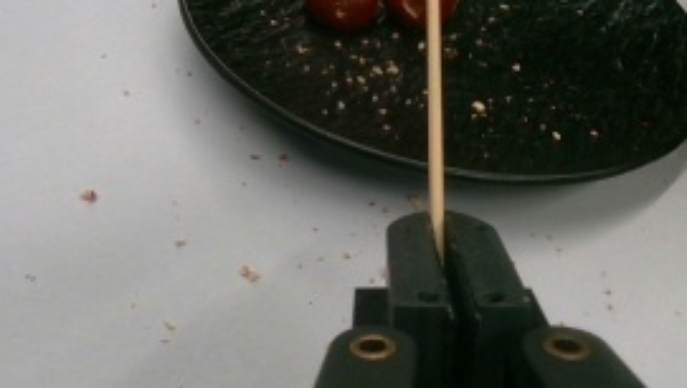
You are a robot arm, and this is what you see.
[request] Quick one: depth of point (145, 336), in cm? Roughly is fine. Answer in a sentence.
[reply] Measured from the camera, point (145, 336) is 14 centimeters away.
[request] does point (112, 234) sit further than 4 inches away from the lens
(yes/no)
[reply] yes
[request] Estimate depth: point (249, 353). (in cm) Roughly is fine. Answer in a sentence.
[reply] Point (249, 353) lies at roughly 14 centimeters from the camera.
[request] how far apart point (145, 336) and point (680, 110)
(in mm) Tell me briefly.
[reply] Straight-line distance, point (145, 336) to point (680, 110): 187 millimeters.
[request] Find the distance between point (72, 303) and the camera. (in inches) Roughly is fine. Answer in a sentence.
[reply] The depth of point (72, 303) is 6 inches.
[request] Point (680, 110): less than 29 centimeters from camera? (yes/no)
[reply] yes
